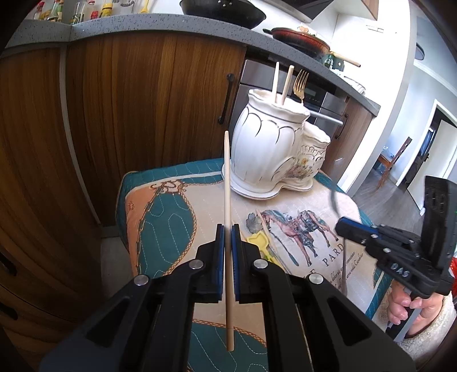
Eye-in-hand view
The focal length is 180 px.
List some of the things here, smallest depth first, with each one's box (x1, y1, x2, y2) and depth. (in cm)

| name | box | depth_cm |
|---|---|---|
| white ceramic utensil holder | [230, 89, 330, 199] | 20.0 |
| yellow plastic object | [246, 230, 284, 270] | 21.5 |
| gold fork | [293, 70, 309, 104] | 27.7 |

